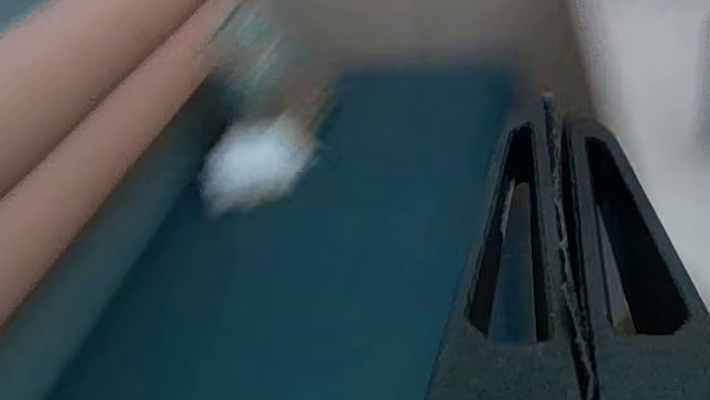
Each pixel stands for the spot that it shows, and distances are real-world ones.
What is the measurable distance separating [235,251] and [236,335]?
0.16m

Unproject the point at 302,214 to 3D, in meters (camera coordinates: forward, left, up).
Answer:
(1.049, 0.070, -0.019)

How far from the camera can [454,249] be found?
0.94 m

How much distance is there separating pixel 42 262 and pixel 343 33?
3.022ft

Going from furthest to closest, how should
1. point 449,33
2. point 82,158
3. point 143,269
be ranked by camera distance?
point 449,33, point 143,269, point 82,158

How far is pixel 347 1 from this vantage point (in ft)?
4.83

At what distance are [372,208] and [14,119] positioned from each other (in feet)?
1.55

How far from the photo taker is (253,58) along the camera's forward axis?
3.761 feet

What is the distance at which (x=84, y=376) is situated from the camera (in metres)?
0.84

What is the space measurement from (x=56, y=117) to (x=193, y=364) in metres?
0.29

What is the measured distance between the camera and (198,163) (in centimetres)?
119.6

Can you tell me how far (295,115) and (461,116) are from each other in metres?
0.29

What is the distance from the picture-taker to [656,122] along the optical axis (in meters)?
0.58

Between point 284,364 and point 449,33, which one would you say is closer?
point 284,364

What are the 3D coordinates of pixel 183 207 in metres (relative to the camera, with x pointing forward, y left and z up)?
(1.104, 0.243, -0.009)

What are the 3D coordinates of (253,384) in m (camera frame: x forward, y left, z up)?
(0.792, 0.101, -0.192)

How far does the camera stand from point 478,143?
115.5 cm

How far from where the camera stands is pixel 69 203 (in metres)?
0.78

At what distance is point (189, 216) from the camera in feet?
3.56

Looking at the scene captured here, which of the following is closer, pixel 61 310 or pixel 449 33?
pixel 61 310

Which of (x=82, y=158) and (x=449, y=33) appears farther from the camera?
(x=449, y=33)

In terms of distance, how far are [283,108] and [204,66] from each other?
0.473 ft

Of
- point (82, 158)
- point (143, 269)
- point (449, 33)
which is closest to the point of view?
point (82, 158)
